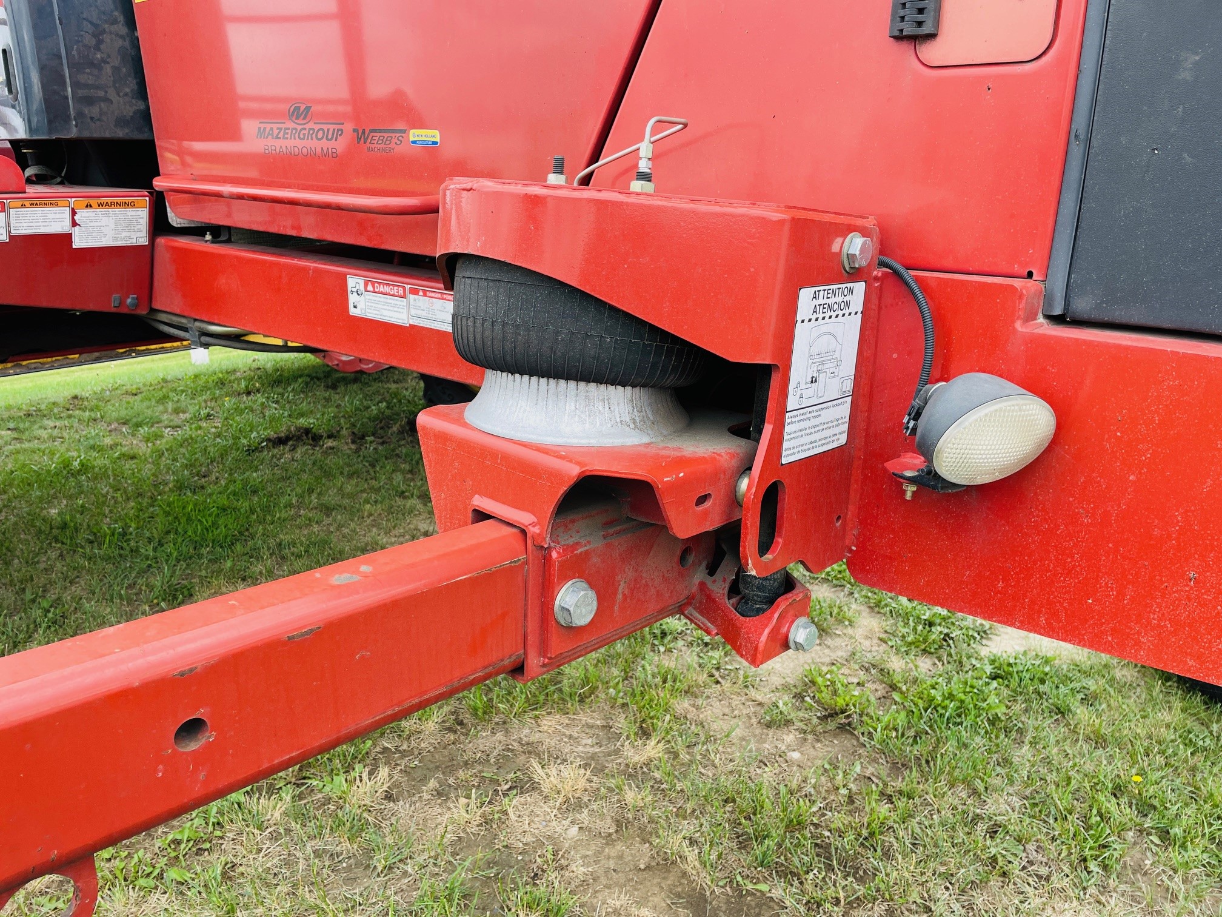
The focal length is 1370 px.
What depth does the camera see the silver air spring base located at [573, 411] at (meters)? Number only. 1.306
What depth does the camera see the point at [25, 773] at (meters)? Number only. 0.957
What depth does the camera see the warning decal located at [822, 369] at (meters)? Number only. 1.329
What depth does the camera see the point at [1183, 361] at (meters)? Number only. 1.214
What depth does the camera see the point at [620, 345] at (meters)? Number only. 1.282
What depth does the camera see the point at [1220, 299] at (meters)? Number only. 1.209
